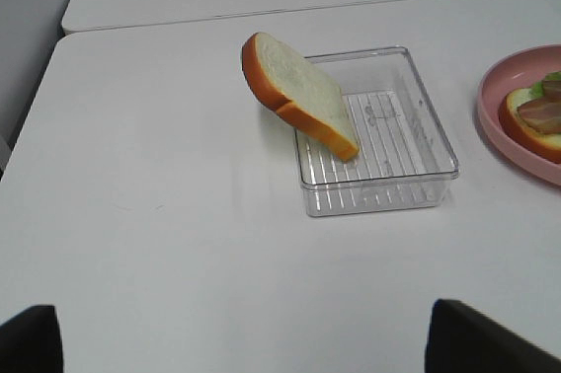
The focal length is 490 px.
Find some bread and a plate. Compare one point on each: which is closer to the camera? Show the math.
Bread: pixel (285, 82), depth ≈ 44.2 cm
Plate: pixel (524, 67), depth ≈ 53.4 cm
Comparison: 44.2 < 53.4
Answer: bread
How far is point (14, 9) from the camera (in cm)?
60.6
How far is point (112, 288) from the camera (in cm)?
41.6
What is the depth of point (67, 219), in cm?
47.1
